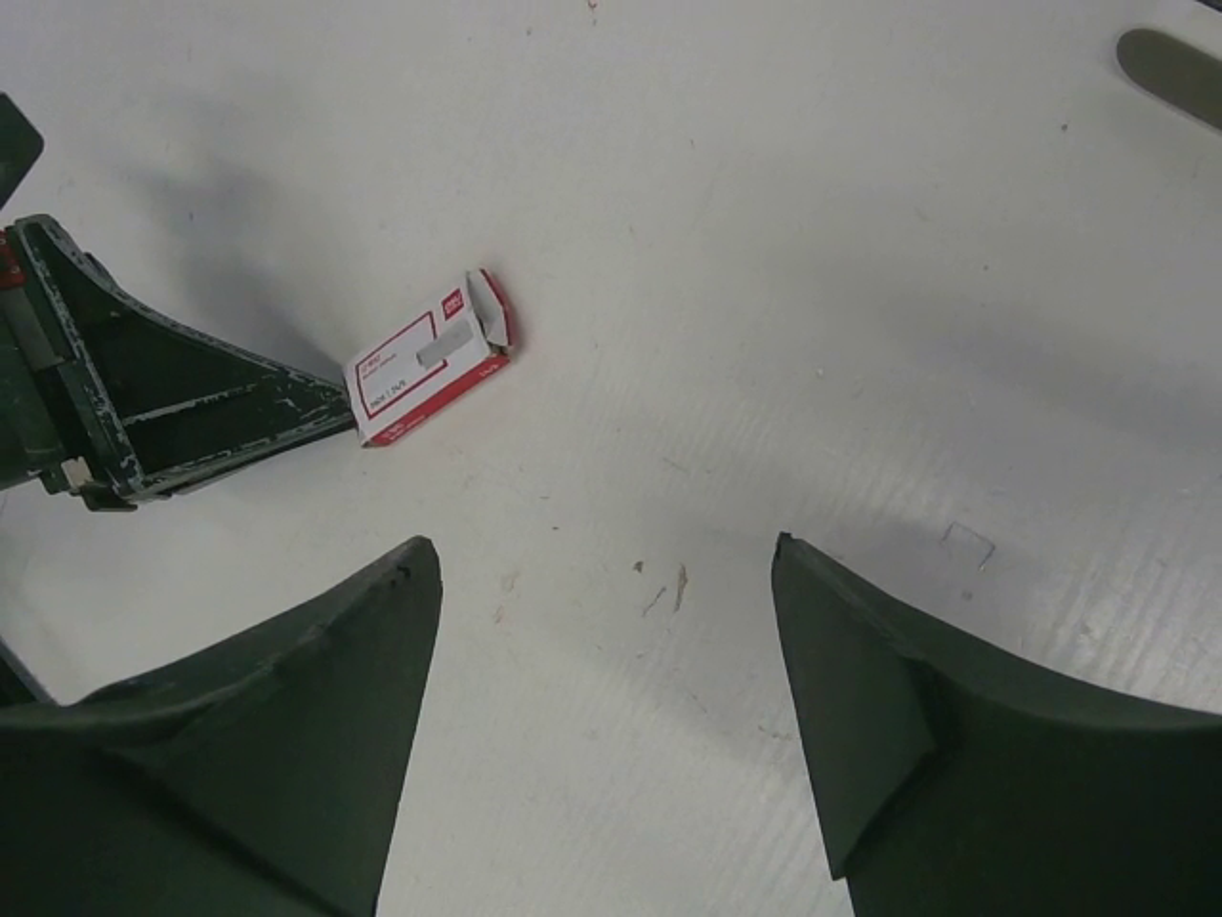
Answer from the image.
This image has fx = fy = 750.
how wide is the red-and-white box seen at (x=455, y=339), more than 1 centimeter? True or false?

True.

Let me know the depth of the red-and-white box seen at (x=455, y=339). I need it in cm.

27.4 centimeters.

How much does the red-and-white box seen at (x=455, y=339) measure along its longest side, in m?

0.075 meters.

